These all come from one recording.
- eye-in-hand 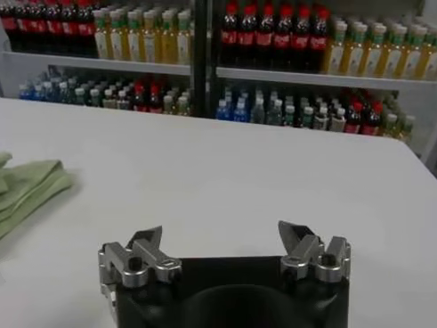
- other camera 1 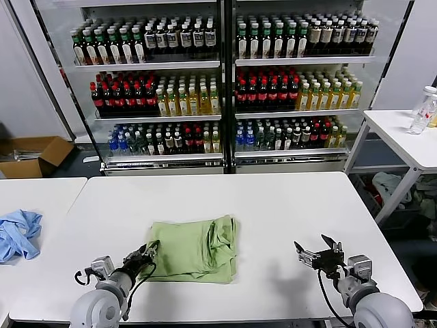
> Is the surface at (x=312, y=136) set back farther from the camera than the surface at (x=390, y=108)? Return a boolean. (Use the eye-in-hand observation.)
false
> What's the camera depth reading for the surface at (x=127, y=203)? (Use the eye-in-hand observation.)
around 0.372 m
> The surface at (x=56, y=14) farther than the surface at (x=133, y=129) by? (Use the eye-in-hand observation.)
around 0.694 m
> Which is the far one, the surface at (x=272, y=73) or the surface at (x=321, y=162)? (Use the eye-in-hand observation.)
the surface at (x=272, y=73)
